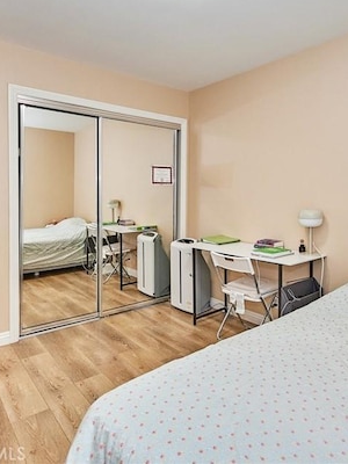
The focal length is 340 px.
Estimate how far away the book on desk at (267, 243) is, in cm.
298.3
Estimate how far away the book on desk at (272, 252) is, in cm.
277.0
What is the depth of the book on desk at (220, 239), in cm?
339.6
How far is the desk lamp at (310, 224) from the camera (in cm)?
265.6
